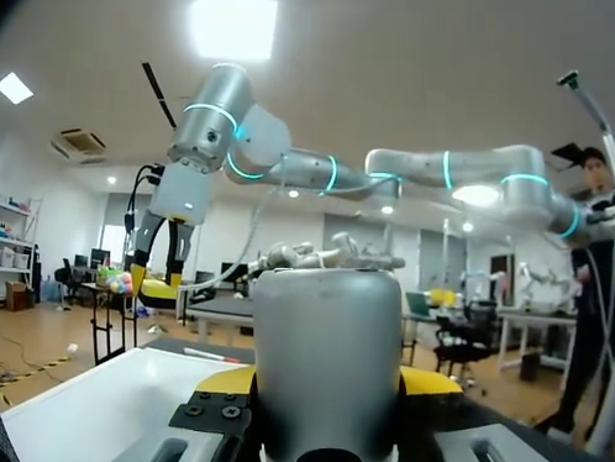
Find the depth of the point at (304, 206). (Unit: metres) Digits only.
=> 4.98
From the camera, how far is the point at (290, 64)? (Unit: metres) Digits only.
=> 1.88
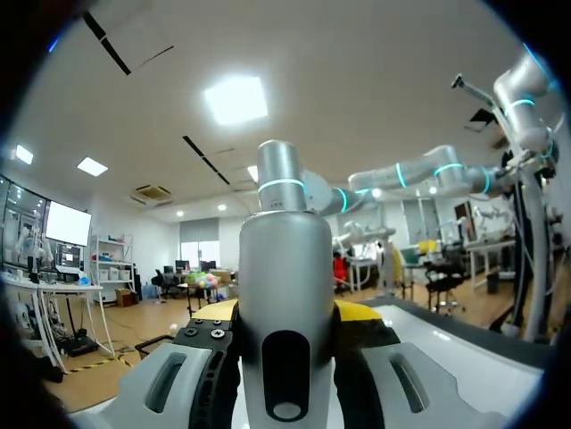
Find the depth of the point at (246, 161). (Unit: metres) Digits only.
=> 3.00
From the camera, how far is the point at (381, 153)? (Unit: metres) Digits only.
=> 2.98
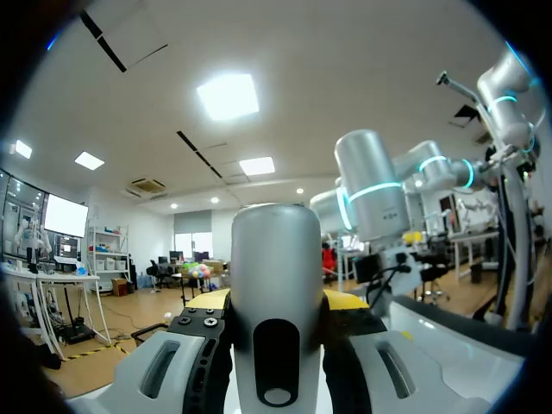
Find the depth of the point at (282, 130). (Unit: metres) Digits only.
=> 2.47
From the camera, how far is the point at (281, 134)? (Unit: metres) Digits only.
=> 2.58
